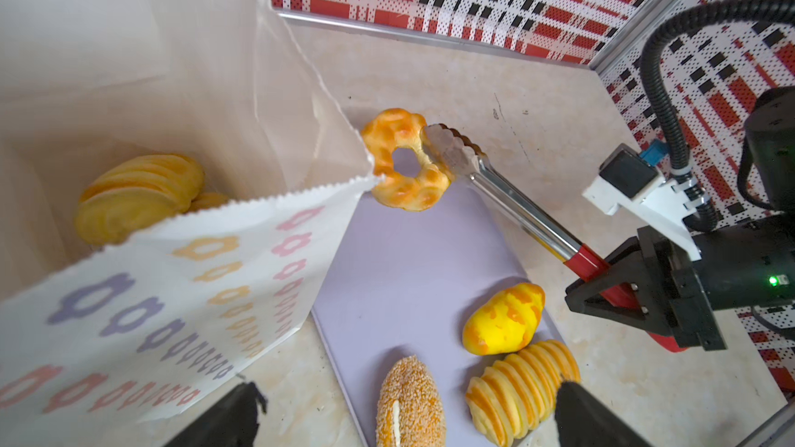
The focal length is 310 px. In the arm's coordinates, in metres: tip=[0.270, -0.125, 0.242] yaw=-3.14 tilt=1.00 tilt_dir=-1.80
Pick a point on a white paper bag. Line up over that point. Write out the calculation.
White paper bag: pixel (175, 296)
Spot straight below the gripper: (320, 404)
Offset right in the image ≈ -0.067 m
Offset up in the image ≈ 0.025 m
Image right, in the arm's axes = (cos(yaw), sin(yaw)) = (cos(-3.14), sin(-3.14)) = (-1.000, -0.002)
Image up, in the arm's axes = (-sin(yaw), cos(yaw)) = (0.002, -1.000)
Move = offset right · image right + offset up · image up = -0.067 · (-1.000, -0.002) + 0.025 · (0.002, -1.000) = (0.067, -0.025) m
New position = tip + move = (0.270, -0.125) + (0.067, -0.025) = (0.337, -0.150) m
Distance to move = √(0.067² + (-0.025)²) = 0.072 m
Lined up before moving (within 0.02 m)? 0.072 ≥ 0.02, so no
